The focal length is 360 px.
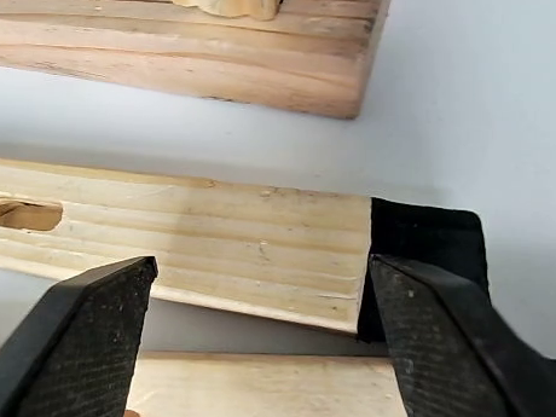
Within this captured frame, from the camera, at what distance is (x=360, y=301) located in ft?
0.33

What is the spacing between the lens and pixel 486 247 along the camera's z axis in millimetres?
115

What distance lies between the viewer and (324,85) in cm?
13.5

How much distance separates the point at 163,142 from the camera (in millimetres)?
146

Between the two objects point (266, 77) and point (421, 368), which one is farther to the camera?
point (266, 77)

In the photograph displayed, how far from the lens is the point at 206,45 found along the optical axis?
0.14 m

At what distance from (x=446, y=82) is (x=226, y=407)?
13.4 centimetres

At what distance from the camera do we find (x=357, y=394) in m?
0.10

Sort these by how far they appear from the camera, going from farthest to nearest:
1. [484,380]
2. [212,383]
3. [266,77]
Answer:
[266,77] → [212,383] → [484,380]

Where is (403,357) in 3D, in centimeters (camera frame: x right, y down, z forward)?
(2.7, 3.2, 7.9)

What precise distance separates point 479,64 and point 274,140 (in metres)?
0.08

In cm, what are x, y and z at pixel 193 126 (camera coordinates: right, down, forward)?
(-3.4, -3.3, 14.9)

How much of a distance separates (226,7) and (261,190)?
0.07 meters

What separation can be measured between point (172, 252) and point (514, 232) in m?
0.10

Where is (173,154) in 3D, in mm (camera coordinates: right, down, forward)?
(-41, -21, 143)

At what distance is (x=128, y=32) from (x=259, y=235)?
0.310 feet

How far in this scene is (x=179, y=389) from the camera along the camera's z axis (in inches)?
3.92

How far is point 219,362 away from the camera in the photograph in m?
0.10

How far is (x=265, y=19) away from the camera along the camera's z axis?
0.13m

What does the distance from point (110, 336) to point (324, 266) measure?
0.06 m

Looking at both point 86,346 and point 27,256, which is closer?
point 86,346

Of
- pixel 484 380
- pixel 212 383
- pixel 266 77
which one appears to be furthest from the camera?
pixel 266 77

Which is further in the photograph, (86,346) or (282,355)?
(282,355)
